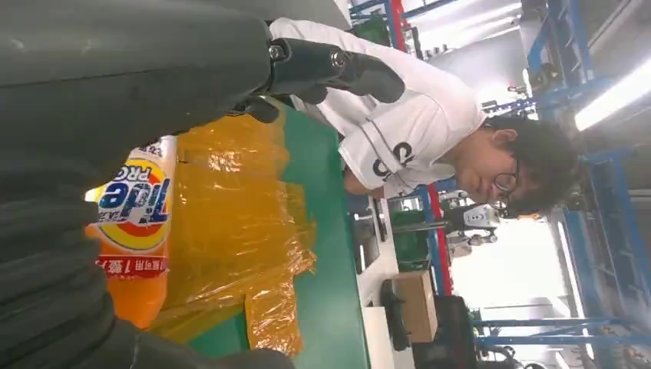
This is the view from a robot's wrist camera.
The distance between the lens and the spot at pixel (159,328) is 28.6 cm.
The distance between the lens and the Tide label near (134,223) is 22.2 cm.
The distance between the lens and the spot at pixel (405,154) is 77.4 cm.
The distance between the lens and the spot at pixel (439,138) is 76.0 cm.
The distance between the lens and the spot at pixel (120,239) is 21.4 cm.
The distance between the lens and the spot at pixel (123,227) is 21.6 cm.
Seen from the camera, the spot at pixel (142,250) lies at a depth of 22.3 cm.
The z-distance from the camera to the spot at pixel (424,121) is 74.2 cm.
